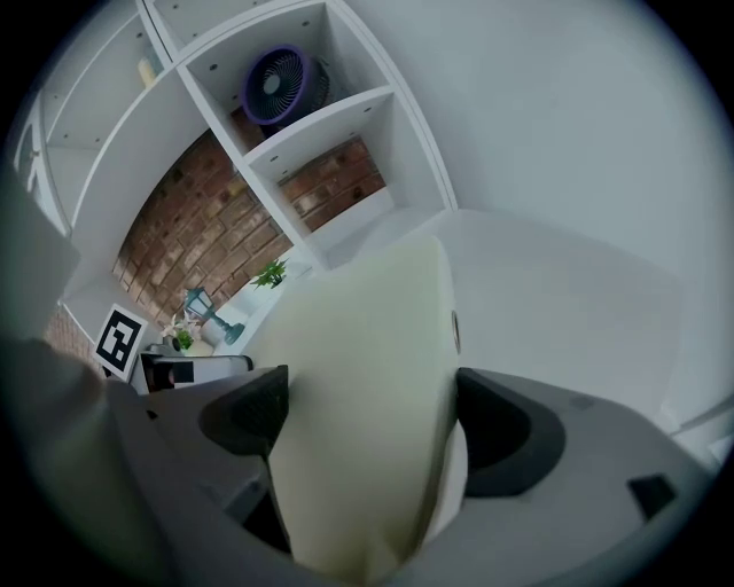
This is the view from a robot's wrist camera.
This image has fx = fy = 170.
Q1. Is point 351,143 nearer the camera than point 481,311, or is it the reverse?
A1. point 481,311

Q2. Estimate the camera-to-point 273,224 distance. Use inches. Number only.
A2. 19.6

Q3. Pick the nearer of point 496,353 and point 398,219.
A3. point 496,353

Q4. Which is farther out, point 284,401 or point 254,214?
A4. point 254,214

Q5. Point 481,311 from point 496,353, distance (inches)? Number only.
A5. 1.8

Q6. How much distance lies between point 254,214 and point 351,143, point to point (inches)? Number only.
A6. 14.8

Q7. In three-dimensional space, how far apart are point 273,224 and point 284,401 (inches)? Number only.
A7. 22.0

